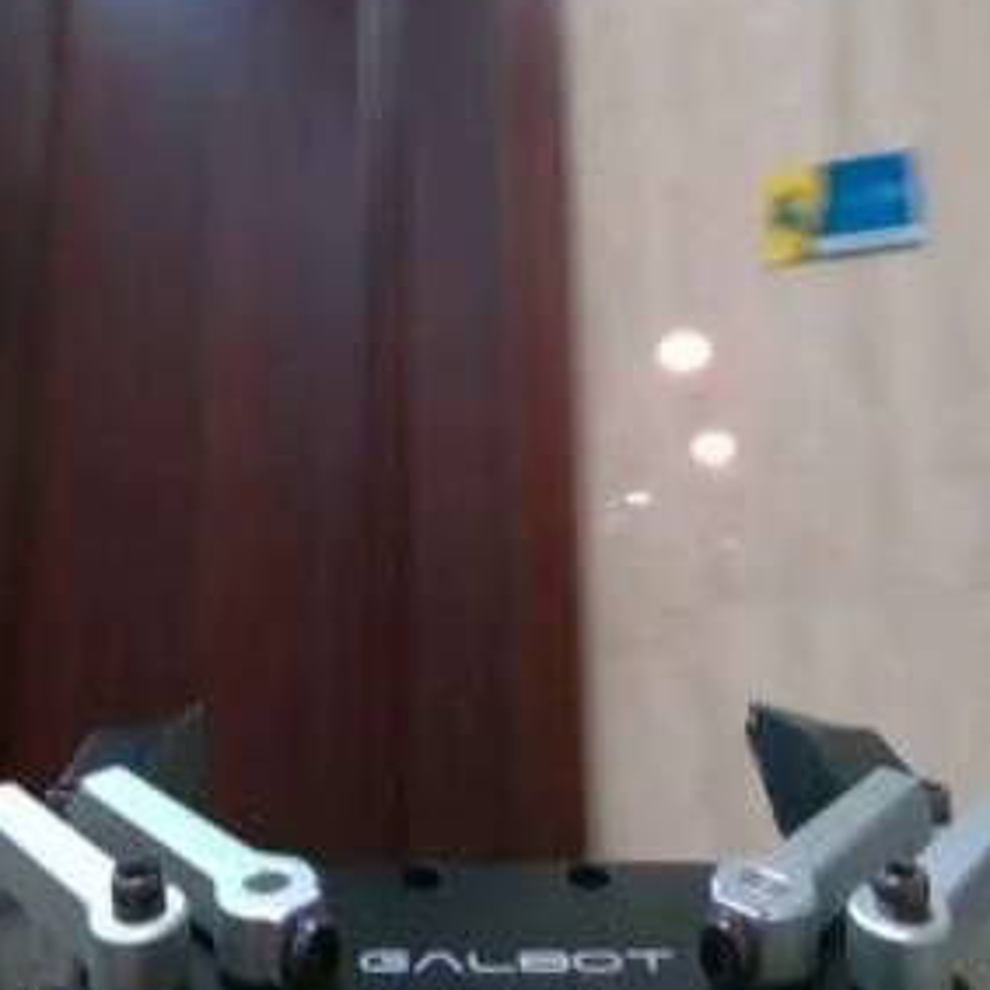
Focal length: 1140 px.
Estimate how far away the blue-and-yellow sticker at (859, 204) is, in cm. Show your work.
Real span ≈ 12.2 cm
Edges: (763, 220), (919, 195)
Apparent span = √((919 − 763)² + (220 − 195)²) = 158 px
Depth = focal length × real span / apparent span = 1140 × 12.2 / 158 = 88.0 cm
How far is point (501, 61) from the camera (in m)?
1.029
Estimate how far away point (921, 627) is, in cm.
84.7
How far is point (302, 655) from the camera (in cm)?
108.1
